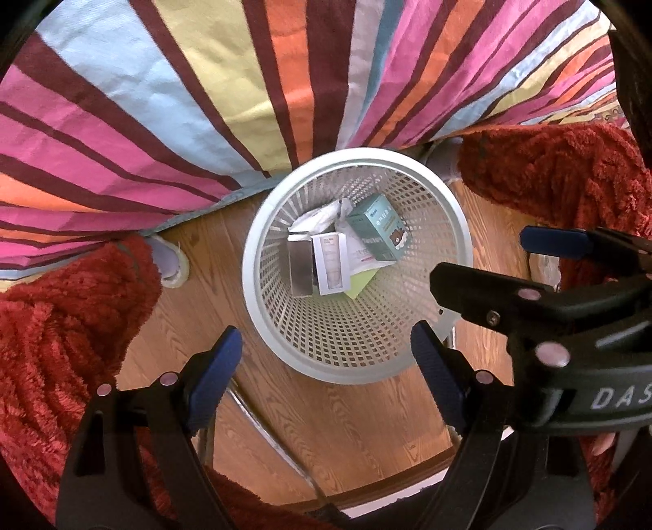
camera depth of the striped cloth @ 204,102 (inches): 3.9
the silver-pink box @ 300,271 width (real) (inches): 1.4
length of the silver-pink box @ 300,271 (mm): 88
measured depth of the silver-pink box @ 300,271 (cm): 35.6
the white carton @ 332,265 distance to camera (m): 0.353
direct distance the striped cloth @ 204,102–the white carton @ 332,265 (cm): 27.8
